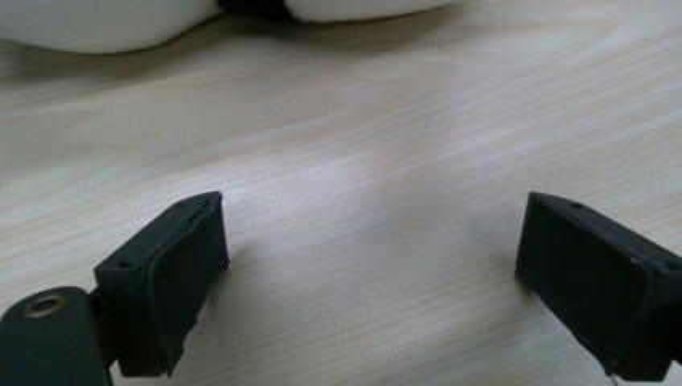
### How far back from the lens is the surface at (x=541, y=206) in millimeters?
80 millimeters

### Guess how far the surface at (x=23, y=76) is from the lens. Report lengths in millimeters.
139 millimeters

### Depth to the surface at (x=153, y=74), please. Report lengths in millimeters.
139 millimeters

### nearer the camera? the surface at (x=158, y=349) or the surface at (x=480, y=258)
the surface at (x=158, y=349)

### What distance separates the surface at (x=158, y=349) from the surface at (x=480, y=258) in millimeters?
85 millimeters

### closest to cam between the surface at (x=439, y=34) and the surface at (x=544, y=234)?
the surface at (x=544, y=234)

### How distant is the surface at (x=544, y=234) from the surface at (x=439, y=34) in millimeters?
103 millimeters

